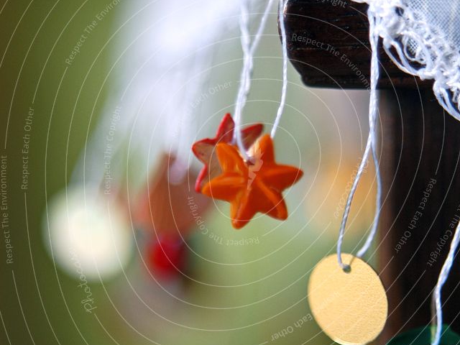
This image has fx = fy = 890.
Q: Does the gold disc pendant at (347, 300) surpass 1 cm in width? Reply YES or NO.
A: YES
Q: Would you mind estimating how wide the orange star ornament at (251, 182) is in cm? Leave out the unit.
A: 2.2
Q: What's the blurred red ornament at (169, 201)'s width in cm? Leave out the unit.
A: 2.0
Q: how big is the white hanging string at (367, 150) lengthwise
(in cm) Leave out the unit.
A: 5.8
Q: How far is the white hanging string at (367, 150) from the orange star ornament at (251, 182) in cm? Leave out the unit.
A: 2.8
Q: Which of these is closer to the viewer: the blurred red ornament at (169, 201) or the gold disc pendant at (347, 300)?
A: gold disc pendant
